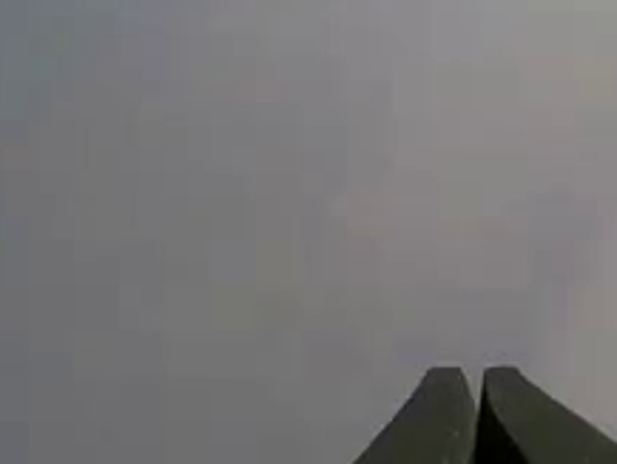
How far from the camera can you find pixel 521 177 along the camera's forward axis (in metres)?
0.17

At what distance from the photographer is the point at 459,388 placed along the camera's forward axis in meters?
0.10

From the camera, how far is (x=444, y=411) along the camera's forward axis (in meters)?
0.09

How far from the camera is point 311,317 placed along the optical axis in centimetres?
16.3

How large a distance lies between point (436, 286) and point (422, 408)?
0.08 meters

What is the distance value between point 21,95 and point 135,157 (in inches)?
1.00

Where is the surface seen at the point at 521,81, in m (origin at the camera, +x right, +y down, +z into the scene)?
(0.043, -0.030, 0.181)

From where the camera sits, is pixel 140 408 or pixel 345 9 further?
pixel 345 9

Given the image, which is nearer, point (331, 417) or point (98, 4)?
point (331, 417)

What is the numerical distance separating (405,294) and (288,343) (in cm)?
2.2

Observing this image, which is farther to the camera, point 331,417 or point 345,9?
point 345,9

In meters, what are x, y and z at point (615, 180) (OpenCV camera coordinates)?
(0.059, -0.010, 0.173)

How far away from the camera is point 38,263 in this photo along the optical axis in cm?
16.6

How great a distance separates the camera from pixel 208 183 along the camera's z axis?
172 millimetres

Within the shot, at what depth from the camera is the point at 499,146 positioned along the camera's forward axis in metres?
0.17

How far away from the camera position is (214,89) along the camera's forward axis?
0.589 feet

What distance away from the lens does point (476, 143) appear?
0.18 metres

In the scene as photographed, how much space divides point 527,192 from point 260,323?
56 millimetres

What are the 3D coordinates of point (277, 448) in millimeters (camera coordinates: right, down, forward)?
(-5, 36, 154)

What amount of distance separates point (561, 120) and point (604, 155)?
11mm
